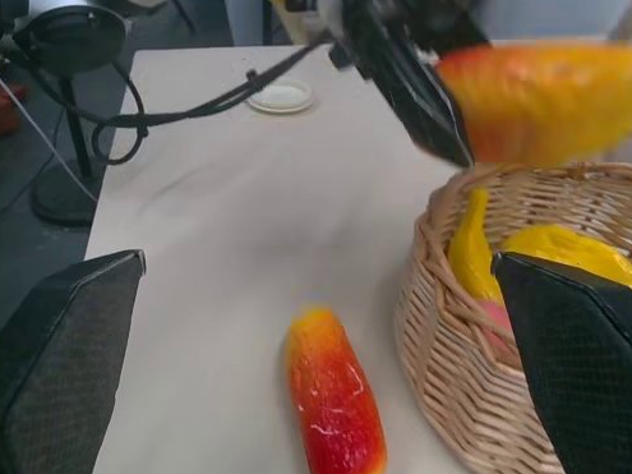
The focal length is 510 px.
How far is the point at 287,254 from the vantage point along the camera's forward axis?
0.402 metres

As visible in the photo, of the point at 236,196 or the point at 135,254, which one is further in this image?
the point at 236,196

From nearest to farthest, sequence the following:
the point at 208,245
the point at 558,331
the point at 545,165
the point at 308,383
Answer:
the point at 558,331, the point at 545,165, the point at 308,383, the point at 208,245

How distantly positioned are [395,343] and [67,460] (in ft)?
0.954

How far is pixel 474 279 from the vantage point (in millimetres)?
335

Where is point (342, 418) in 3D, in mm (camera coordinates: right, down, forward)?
(13, 92, 261)

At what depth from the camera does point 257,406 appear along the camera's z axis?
0.985ft

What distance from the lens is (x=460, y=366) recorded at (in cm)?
25.8

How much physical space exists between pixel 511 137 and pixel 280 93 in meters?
0.465

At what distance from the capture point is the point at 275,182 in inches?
18.99

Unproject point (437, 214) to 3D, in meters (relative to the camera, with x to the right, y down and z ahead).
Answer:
(0.071, -0.014, 0.303)

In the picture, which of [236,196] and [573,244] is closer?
[573,244]

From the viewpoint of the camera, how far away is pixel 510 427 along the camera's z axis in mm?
247

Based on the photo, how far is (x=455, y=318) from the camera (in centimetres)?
25.1

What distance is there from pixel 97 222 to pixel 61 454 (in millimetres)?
390

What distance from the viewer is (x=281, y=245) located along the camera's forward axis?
1.345ft

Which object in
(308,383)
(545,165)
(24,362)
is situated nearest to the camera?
(24,362)

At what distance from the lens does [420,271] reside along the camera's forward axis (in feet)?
0.926

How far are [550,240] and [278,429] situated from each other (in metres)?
0.220

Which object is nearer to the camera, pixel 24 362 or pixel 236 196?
pixel 24 362

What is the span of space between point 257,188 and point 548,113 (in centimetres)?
31.6

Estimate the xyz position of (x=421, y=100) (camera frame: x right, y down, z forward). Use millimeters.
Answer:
(42, -54, 202)

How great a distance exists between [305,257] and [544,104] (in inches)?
9.49
